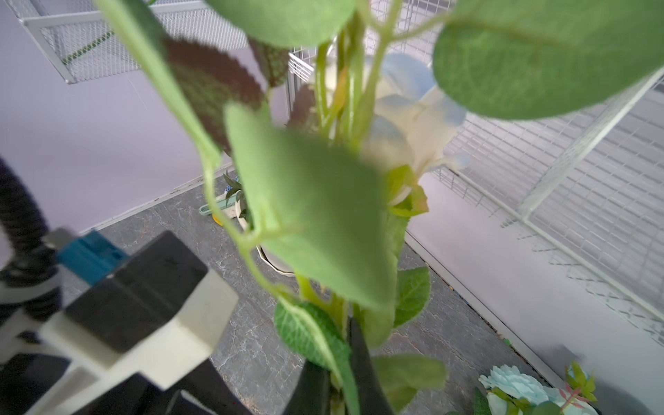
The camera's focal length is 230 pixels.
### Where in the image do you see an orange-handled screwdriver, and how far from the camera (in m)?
This image doesn't seem to have an orange-handled screwdriver in it.

### How far from the camera would you say the leaf at (312, 344) is? Tell me briefly.
Estimated at 0.072 meters.

